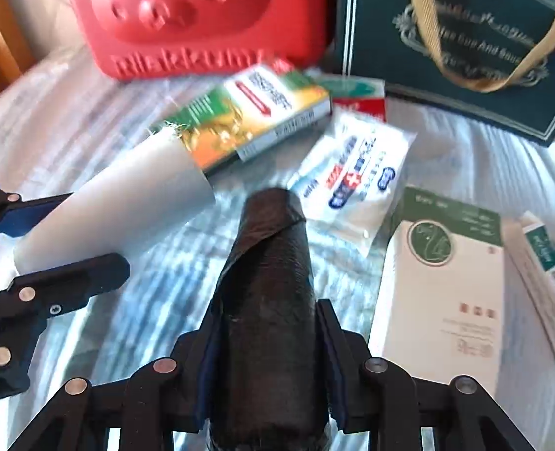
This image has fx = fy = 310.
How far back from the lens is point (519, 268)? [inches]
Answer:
Depth: 7.2 inches.
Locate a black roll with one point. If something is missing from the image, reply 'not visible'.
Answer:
(267, 310)
